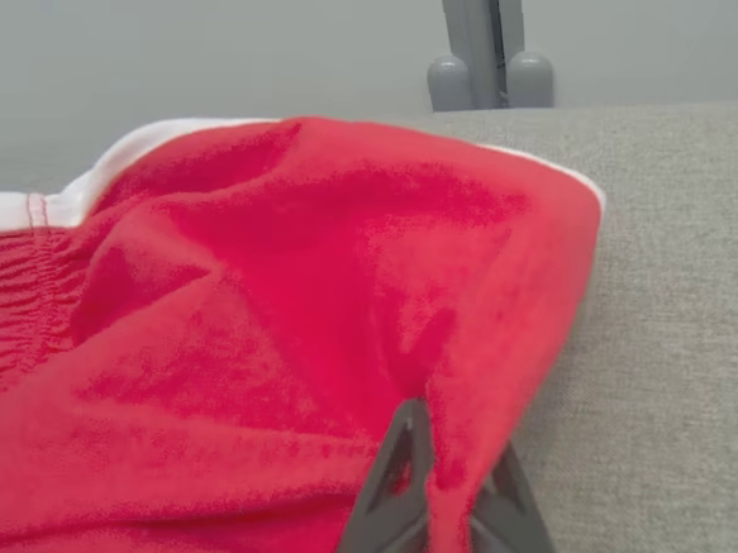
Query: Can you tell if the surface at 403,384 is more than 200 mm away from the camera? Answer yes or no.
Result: no
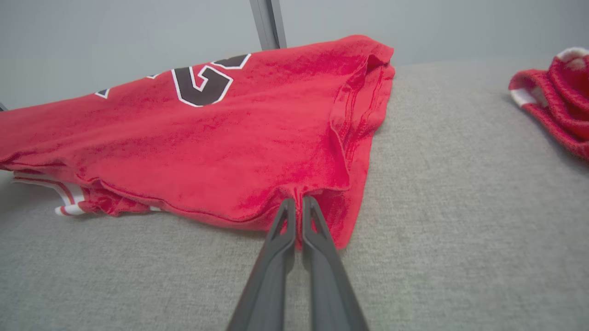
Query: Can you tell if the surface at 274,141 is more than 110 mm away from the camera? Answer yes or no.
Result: yes
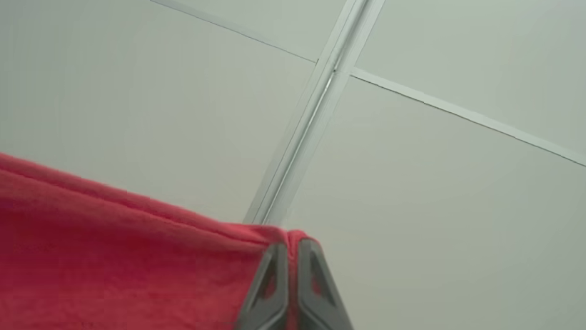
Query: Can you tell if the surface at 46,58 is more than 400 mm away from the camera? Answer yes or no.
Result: yes
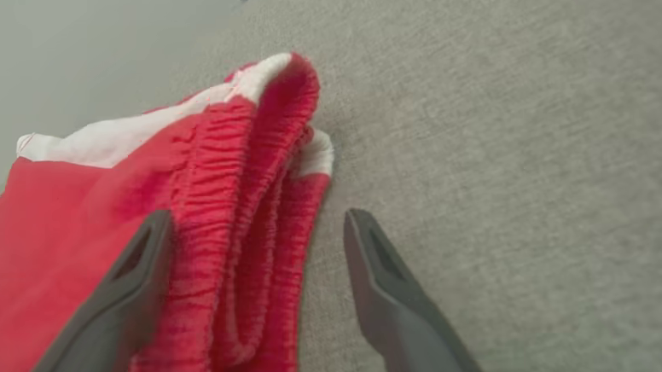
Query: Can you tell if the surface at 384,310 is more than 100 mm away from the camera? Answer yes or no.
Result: no
